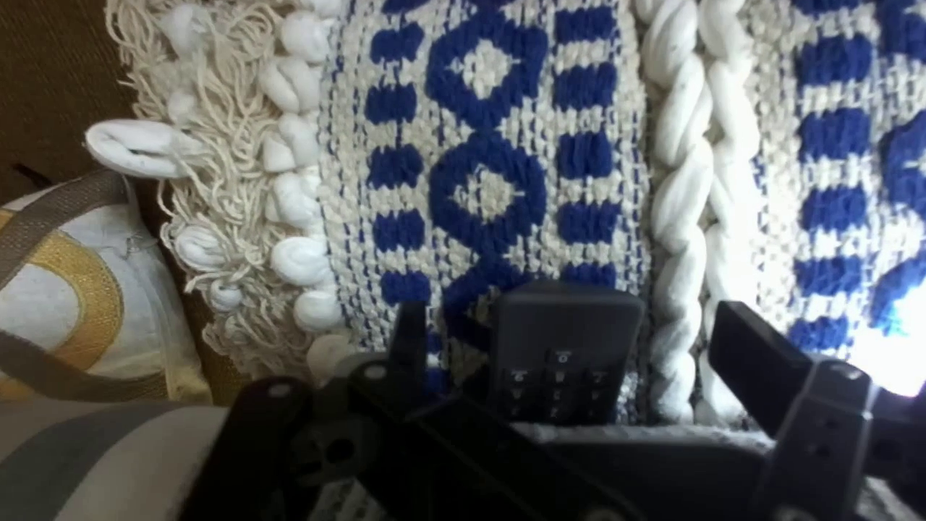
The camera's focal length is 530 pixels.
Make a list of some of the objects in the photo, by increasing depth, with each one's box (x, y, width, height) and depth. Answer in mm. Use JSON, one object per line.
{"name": "gray and white striped pillow", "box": [0, 399, 226, 122], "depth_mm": 133}
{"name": "black remote control", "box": [488, 281, 156, 144], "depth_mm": 168}
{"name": "blue and white woven pillow", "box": [98, 0, 828, 423], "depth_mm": 184}
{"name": "white and gold patterned pillow", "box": [0, 171, 211, 231], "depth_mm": 308}

